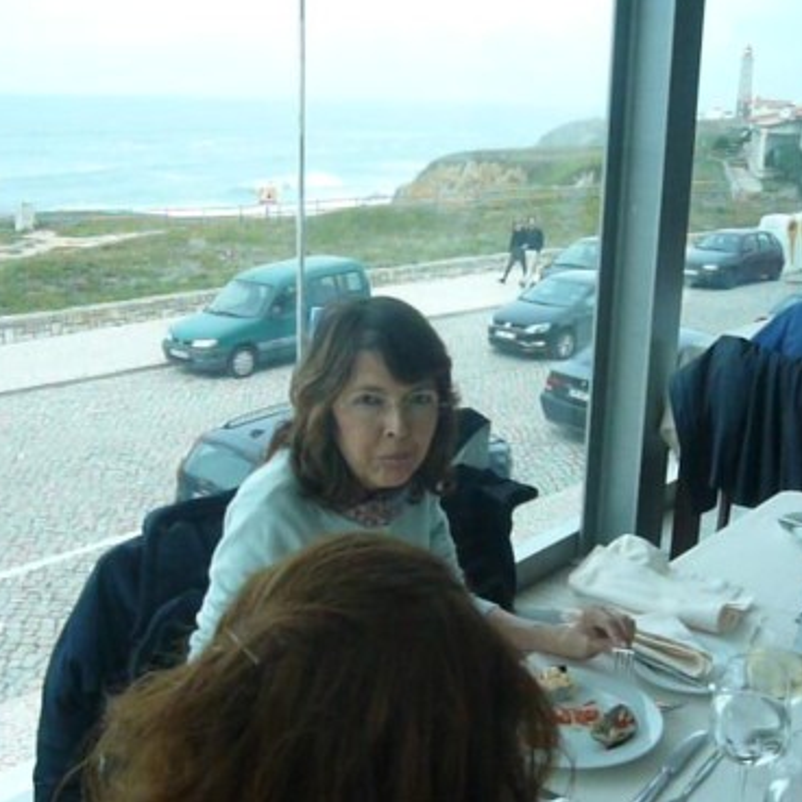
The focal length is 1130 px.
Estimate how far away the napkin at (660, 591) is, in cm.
180.0
